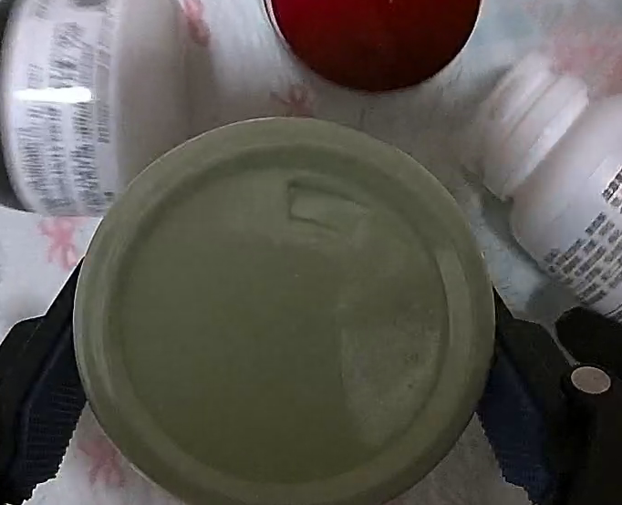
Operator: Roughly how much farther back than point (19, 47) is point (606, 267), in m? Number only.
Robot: 0.026
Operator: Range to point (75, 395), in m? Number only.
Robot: 0.089
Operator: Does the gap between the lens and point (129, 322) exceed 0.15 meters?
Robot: No
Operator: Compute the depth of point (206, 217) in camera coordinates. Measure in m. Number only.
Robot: 0.082
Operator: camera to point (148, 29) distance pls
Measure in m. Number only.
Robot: 0.097
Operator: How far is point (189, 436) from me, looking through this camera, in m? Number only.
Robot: 0.080
